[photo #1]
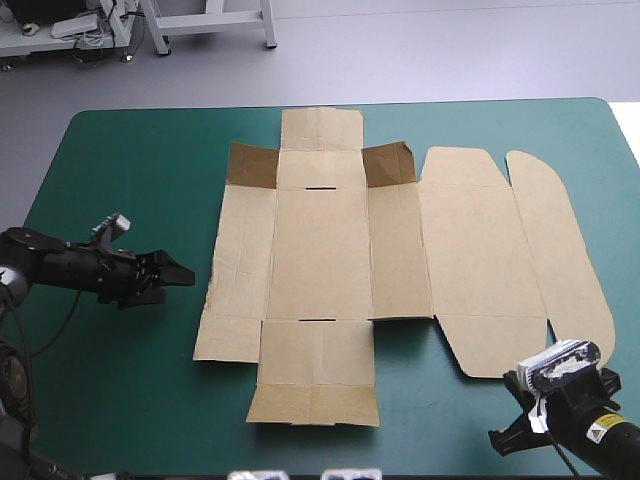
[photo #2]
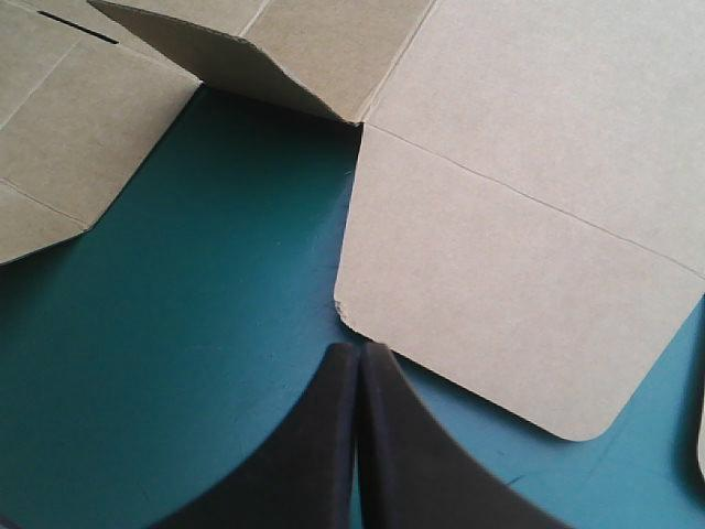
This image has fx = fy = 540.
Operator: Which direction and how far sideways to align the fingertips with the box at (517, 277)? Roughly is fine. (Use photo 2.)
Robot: 3 inches to the right
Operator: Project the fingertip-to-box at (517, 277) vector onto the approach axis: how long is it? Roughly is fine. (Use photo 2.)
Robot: about 5 inches
